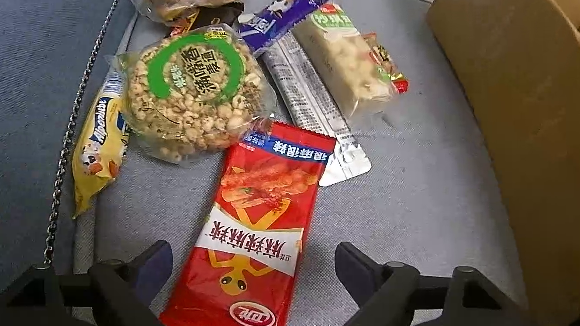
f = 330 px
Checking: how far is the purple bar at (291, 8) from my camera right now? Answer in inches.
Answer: 7.5 inches
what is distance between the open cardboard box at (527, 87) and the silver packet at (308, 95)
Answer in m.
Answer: 0.173 meters
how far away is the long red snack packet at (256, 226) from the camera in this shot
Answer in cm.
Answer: 17.3 centimeters
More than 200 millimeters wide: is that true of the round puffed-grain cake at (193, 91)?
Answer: no
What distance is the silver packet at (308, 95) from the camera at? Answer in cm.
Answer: 22.3 centimeters
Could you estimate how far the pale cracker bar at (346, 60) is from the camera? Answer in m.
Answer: 0.216 meters
